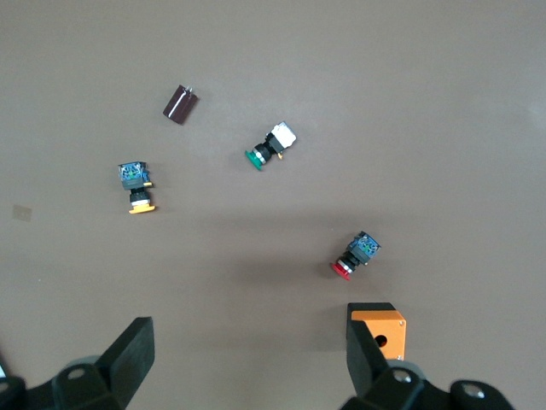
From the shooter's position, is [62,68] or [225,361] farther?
[225,361]

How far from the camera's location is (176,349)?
574 millimetres

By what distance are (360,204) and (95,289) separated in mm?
468

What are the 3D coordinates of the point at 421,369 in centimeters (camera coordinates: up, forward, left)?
(-28.9, 58.0, -26.0)

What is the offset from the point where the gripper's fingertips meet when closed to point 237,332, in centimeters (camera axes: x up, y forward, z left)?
(-15.9, 40.6, 5.4)

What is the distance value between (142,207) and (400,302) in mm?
454

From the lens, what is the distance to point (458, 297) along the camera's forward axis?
56.1 centimetres

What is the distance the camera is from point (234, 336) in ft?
1.872

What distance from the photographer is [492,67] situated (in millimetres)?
507

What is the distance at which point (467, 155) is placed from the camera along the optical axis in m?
0.527

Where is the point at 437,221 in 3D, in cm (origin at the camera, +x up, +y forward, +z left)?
(-2.5, 54.3, -26.8)

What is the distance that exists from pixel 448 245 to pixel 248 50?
0.450 metres

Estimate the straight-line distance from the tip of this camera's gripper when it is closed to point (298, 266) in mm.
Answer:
395

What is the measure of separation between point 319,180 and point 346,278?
164 mm

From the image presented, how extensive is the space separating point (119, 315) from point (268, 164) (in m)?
0.364

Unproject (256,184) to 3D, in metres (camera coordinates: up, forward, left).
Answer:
(0.034, 0.533, 0.030)

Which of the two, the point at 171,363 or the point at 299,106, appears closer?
the point at 299,106

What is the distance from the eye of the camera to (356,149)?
52.5 centimetres

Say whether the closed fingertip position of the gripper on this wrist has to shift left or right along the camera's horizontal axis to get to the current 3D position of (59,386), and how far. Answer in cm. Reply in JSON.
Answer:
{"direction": "left", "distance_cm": 5.6}

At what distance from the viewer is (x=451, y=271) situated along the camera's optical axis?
55.5cm

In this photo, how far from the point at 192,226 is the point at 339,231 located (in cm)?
24.1

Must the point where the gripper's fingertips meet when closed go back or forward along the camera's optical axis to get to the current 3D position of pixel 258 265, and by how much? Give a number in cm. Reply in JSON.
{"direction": "forward", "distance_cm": 38.9}

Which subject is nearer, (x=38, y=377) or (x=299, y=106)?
(x=299, y=106)

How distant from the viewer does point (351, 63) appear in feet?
1.658

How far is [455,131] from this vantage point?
52.1 centimetres
